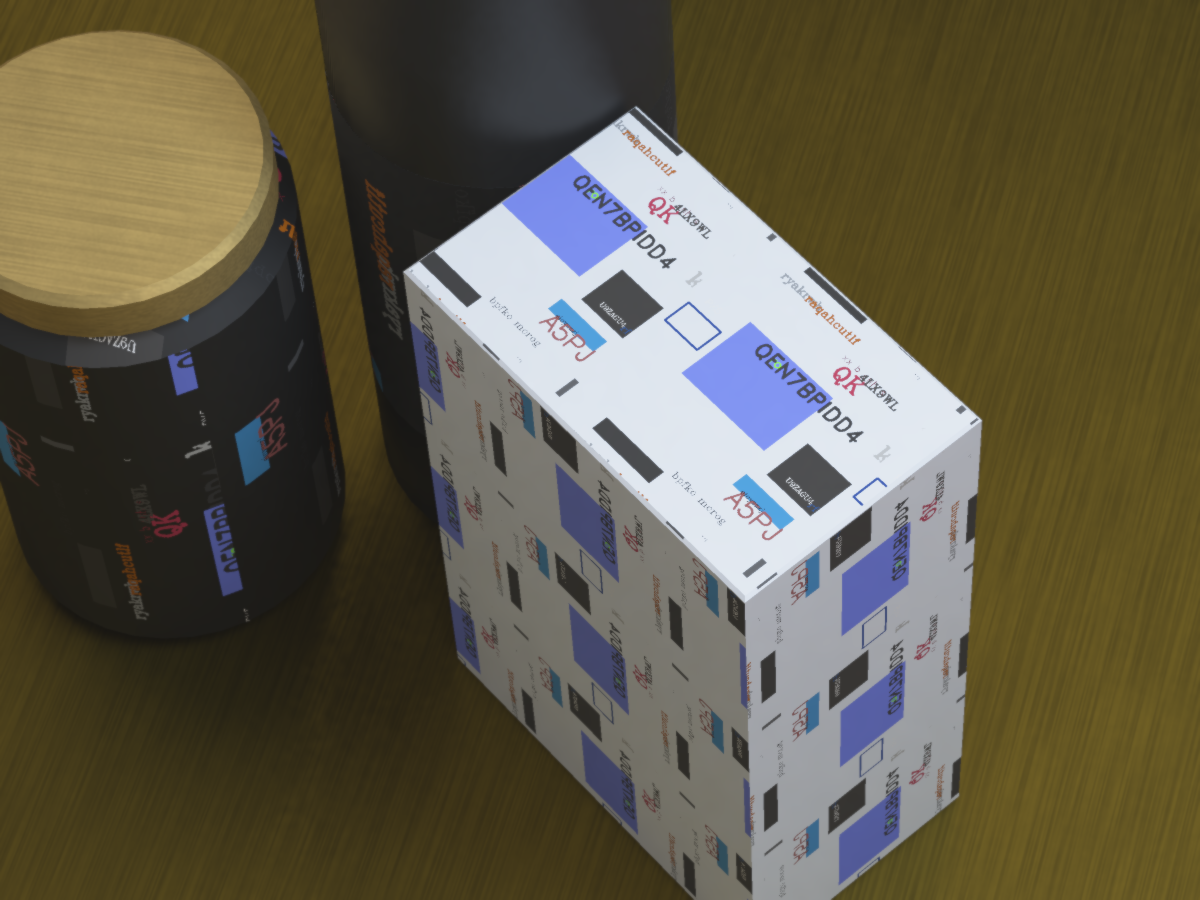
camera depth of the spot at pixel 361,335: 1070 millimetres
the spot at pixel 1184,102 distance from viewpoint: 1098 millimetres
depth of the jar at 157,340: 919 millimetres
